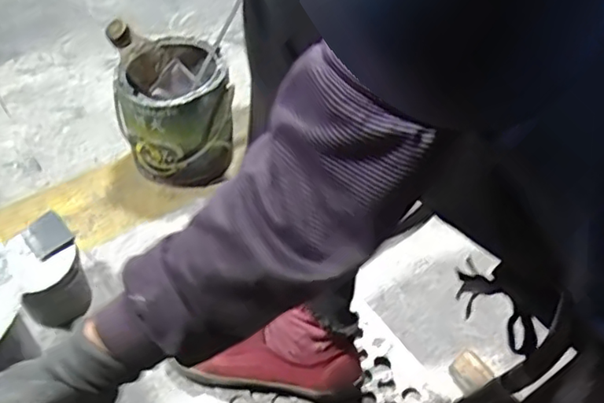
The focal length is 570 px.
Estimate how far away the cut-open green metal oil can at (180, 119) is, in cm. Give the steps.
Opposite edges: (171, 35), (172, 186)
True size ≈ 20.7 cm
Size in pixels = √((172 − 171)² + (186 − 35)²) = 151 px
Depth = focal length × true size / size in pixels = 570 × 20.7 / 151 = 78.1 cm
